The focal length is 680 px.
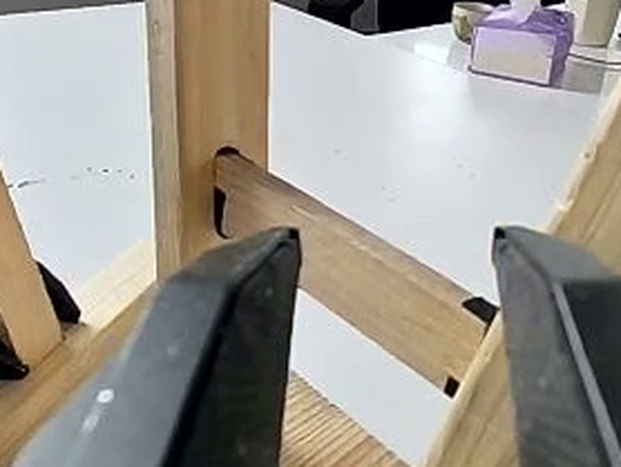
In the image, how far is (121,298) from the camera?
346mm

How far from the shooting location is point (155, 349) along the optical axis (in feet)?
0.234

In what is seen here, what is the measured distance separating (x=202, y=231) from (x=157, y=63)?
53 mm

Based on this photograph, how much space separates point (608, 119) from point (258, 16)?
0.457ft

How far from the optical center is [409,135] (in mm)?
555

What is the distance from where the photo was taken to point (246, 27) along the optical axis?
0.696ft

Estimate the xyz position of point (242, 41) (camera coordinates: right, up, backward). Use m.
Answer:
(-0.020, 0.059, -0.213)

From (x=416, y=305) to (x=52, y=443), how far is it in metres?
0.104

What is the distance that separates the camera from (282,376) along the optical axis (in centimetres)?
9.3

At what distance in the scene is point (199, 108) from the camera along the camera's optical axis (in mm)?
209

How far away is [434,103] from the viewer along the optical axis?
24.33 inches

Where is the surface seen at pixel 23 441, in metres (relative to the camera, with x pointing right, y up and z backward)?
(-0.111, -0.082, -0.296)

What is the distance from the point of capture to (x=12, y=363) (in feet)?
0.998

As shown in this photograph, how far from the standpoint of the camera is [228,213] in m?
0.217

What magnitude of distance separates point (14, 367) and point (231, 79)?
166mm

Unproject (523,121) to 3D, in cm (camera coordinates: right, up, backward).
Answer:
(18.9, 10.0, -58.0)
